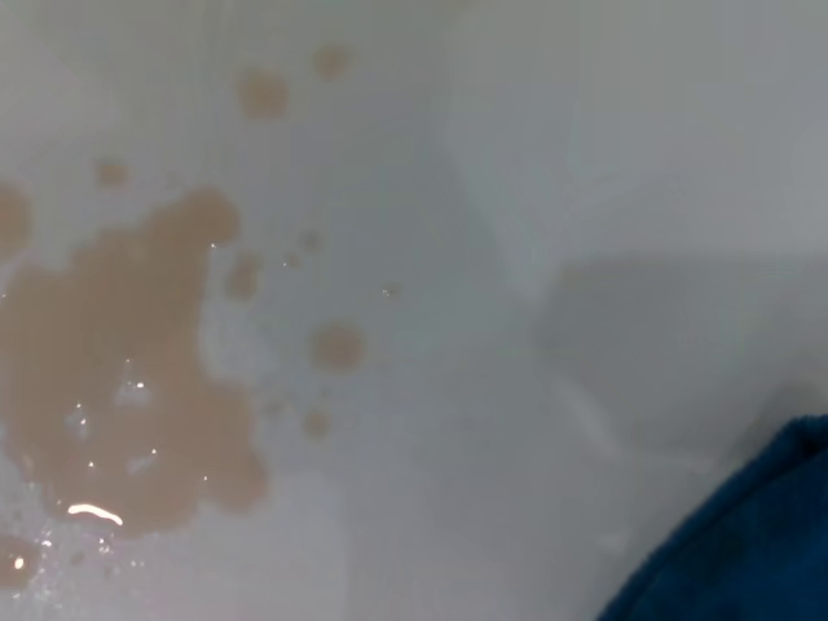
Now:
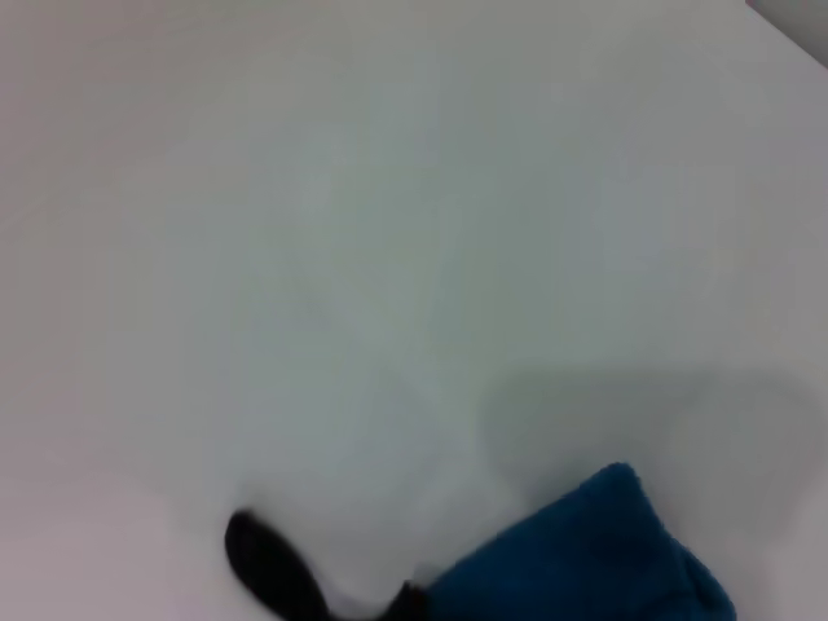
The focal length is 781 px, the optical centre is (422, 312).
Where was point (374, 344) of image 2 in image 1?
[759, 248]
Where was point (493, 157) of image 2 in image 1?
out of view
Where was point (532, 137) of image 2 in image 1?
out of view
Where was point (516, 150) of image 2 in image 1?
out of view
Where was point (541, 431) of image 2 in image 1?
out of view
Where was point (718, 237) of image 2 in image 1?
out of view
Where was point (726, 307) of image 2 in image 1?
out of view
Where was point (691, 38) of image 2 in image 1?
out of view
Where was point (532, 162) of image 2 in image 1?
out of view
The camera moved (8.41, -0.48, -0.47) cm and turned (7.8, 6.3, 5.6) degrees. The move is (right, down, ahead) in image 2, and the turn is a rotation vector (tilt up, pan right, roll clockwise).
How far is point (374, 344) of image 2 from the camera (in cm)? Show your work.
In image 1: (759, 248)
Lens distortion: small
With the camera's turn undone = (759, 248) rotated by (-7.8, -6.3, -5.6) degrees = (658, 328)
Parallax in x = 658 - 374 = 284 px
Pixels from centre = 658 - 422 = 236 px
Depth = (focal length × move right - pixels from centre × move ahead) / parallax = (781 × 8.41 - 236 × (-0.47)) / 284 = (6568.21 - (-110.92)) / 284 = 6679.13 / 284 = 23.5 cm
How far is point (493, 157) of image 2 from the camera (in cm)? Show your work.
In image 1: out of view, so can't triangulate
Depth ≈ 26.5 cm
